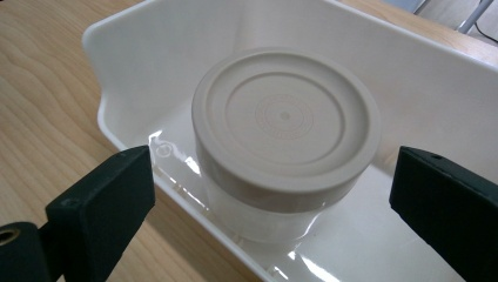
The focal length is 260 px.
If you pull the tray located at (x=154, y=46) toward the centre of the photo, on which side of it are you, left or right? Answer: right
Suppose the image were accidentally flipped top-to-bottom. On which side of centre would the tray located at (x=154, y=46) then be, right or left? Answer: left
